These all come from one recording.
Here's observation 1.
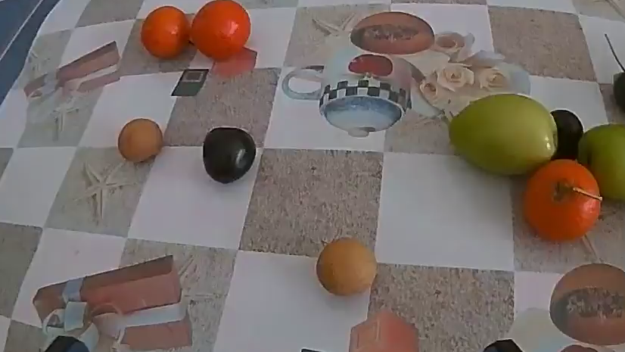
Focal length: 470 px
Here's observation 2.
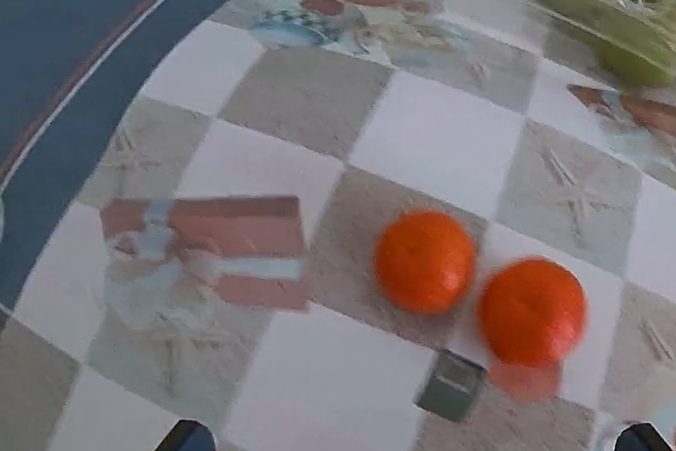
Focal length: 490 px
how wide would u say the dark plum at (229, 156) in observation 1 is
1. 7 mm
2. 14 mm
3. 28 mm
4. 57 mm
3
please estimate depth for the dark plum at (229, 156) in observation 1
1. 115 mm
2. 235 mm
2
